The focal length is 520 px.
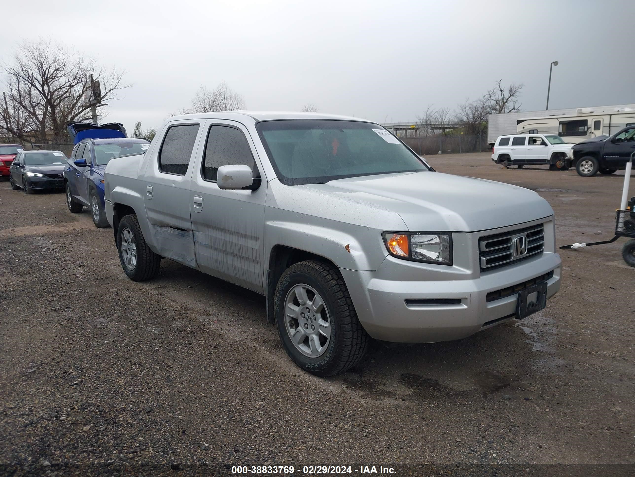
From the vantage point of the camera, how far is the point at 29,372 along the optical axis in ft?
12.5

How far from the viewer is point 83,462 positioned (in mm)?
2750

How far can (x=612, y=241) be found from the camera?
6.72m

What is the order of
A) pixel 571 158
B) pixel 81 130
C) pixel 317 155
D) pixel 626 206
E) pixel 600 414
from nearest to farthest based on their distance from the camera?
pixel 600 414
pixel 317 155
pixel 626 206
pixel 81 130
pixel 571 158

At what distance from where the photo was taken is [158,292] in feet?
19.0

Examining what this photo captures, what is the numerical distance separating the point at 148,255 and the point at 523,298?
13.3 feet

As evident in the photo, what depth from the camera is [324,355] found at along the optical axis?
3.56 metres

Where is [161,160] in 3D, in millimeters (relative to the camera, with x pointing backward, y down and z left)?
(-5328, -794, 1594)

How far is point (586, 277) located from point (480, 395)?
3.48 meters

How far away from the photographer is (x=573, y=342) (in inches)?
169

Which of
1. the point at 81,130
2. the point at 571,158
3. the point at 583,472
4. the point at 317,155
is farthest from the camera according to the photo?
the point at 571,158

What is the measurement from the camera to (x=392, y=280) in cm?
314

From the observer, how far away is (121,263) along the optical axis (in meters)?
6.41

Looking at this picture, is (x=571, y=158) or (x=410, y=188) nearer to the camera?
(x=410, y=188)

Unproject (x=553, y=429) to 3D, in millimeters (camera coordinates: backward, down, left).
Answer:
(-3029, 1110, -1367)

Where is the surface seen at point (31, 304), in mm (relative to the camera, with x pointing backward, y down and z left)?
(-5445, 691, 2988)

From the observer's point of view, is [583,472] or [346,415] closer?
[583,472]

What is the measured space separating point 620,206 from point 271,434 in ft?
20.7

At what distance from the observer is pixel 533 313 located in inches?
145

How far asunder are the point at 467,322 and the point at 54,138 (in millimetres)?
43462

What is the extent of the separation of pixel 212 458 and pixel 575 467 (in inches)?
74.6

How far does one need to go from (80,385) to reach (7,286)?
329cm

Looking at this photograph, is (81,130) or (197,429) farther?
(81,130)
